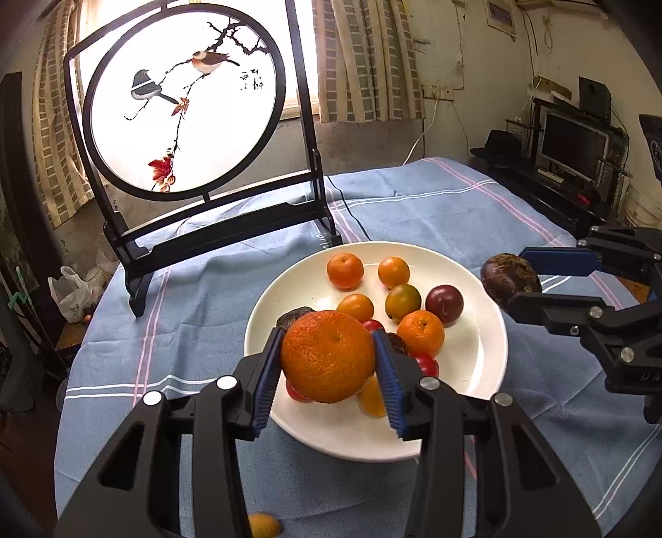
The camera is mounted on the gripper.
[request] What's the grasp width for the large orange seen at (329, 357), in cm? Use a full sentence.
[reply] The physical width of the large orange seen at (329, 357) comes out to 4.0 centimeters.
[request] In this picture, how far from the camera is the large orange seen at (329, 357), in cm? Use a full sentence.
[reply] The distance from the camera to the large orange seen at (329, 357) is 9.6 centimeters.
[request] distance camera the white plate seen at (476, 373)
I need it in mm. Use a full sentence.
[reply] The camera is separated from the white plate seen at (476, 373) by 191 millimeters.
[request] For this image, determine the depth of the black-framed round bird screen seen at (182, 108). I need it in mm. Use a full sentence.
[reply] Relative to the camera, the black-framed round bird screen seen at (182, 108) sits at a depth of 246 millimeters.
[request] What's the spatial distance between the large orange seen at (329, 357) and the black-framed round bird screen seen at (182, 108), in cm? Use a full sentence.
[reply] The actual distance between the large orange seen at (329, 357) and the black-framed round bird screen seen at (182, 108) is close to 35.2 centimeters.
